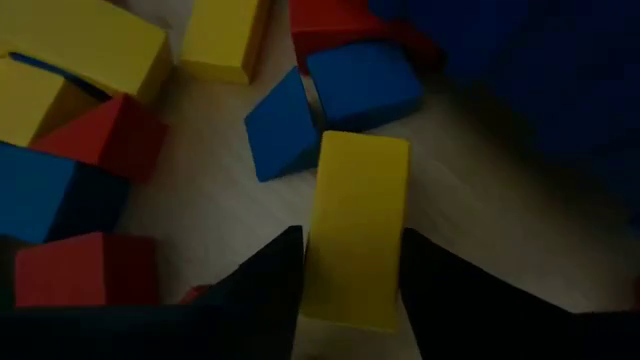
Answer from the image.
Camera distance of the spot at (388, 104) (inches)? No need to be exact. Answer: 5 inches
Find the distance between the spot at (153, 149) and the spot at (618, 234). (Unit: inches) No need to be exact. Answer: 7 inches
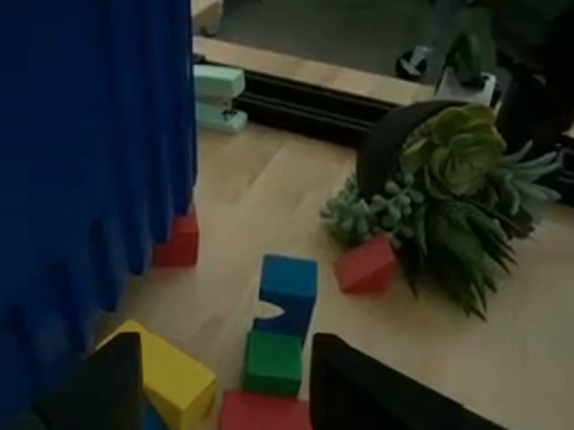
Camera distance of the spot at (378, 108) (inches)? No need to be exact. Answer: 23 inches
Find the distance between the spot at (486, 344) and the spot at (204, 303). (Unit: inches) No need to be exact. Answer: 7 inches
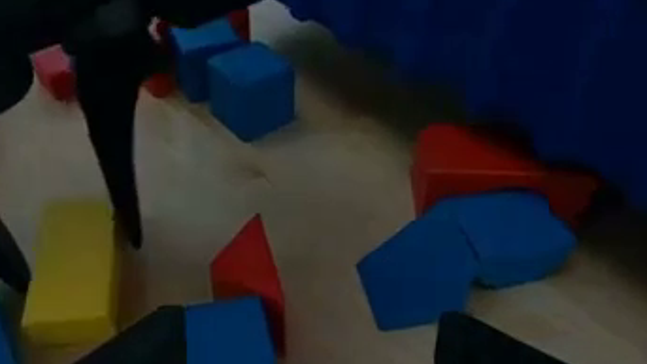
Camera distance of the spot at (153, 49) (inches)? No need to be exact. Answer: 7 inches
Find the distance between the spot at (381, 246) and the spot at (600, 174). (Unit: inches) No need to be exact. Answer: 3 inches
